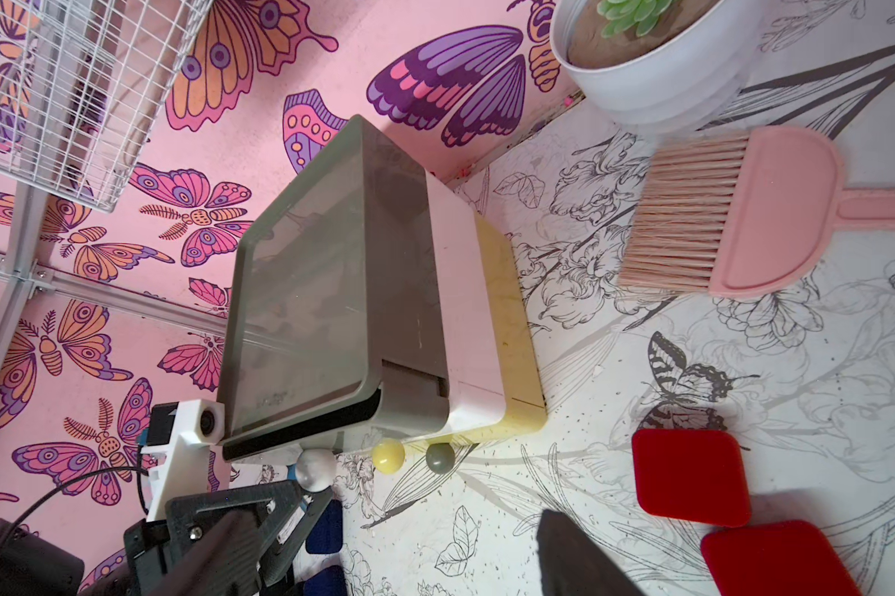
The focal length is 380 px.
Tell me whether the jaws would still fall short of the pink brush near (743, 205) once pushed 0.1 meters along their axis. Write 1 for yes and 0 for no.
1
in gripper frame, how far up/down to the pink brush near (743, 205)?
up: 0.035 meters
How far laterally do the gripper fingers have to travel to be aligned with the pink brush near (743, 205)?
right: 0.248 meters
